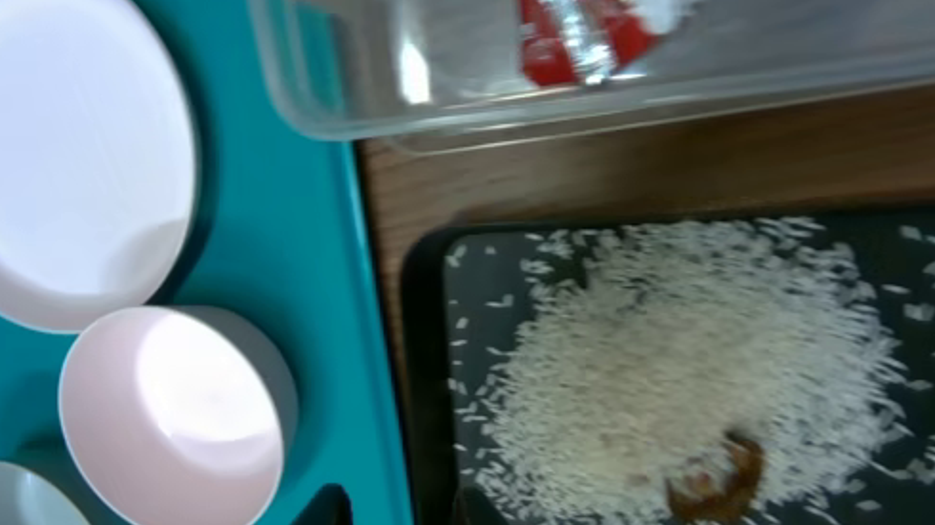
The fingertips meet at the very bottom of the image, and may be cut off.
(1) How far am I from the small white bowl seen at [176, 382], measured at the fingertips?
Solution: 26.1 centimeters
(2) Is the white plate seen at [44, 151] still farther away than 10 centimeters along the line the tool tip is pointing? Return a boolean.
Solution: true
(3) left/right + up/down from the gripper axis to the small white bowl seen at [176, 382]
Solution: left: 11.8 centimeters, down: 10.8 centimeters
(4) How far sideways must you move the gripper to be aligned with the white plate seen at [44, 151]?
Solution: left: 18.7 centimeters
